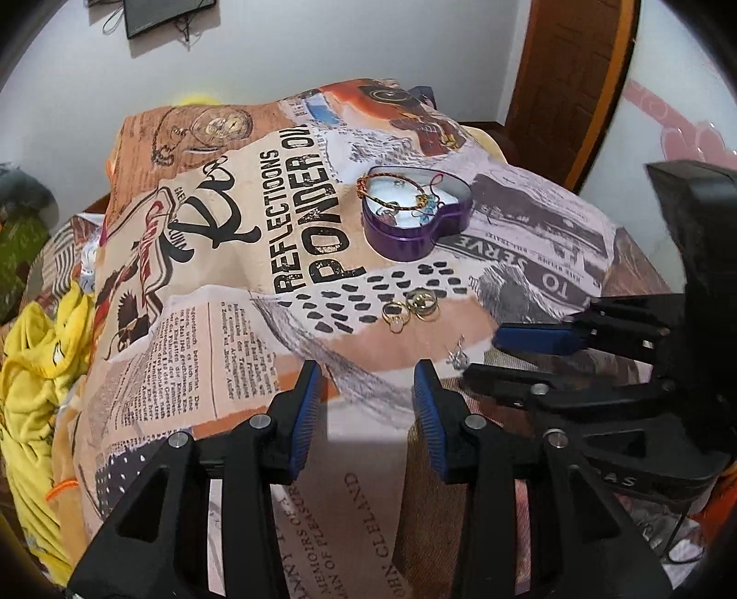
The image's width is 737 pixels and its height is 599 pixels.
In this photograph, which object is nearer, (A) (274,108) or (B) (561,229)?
(B) (561,229)

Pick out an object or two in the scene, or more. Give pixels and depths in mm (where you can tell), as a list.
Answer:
- heart tin (415,216): 221 mm
- gold rings (410,308)
- bedspread (277,258): 215 mm

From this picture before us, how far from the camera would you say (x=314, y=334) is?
16.2 cm

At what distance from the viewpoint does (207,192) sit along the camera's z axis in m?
0.25

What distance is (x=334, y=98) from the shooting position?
57.6cm

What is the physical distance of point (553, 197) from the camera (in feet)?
0.92

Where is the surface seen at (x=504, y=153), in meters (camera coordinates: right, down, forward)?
(0.964, -1.024, 1.659)

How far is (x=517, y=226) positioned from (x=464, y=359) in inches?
6.06

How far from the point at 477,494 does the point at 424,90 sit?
1.59 m

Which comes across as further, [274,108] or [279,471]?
[274,108]

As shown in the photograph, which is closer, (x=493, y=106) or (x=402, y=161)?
(x=402, y=161)

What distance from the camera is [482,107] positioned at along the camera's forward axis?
1.65 m

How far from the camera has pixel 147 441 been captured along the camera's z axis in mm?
96

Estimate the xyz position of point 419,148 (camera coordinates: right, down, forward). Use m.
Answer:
(0.072, -0.214, 0.363)

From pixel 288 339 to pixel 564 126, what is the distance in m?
2.07

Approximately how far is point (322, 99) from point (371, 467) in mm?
765

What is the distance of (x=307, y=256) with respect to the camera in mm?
222

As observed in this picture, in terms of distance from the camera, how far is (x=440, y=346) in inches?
6.85
